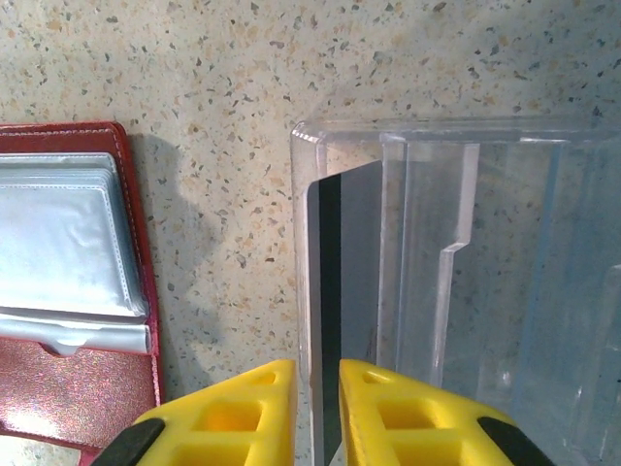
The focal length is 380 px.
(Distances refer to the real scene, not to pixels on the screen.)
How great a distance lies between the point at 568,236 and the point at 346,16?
0.335ft

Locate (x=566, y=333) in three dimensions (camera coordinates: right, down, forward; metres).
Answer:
(0.091, 0.035, 0.135)

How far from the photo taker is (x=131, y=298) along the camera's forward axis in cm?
15.5

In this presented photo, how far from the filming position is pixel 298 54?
12.6 centimetres

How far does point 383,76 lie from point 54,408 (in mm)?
218

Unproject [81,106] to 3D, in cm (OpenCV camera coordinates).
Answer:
(-9.1, -5.1, 14.7)

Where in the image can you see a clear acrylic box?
(456, 243)

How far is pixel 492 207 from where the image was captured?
12.8 cm

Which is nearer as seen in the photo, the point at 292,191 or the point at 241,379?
the point at 241,379

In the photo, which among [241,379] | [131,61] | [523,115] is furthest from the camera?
[131,61]

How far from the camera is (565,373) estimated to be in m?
0.139

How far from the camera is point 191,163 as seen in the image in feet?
0.477

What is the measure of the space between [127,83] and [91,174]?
36 millimetres

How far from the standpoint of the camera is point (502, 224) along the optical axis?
129 millimetres

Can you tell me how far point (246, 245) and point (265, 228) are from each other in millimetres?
11

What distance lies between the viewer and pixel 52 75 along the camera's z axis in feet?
0.479

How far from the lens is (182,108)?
14.0 centimetres

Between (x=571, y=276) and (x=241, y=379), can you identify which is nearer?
(x=241, y=379)
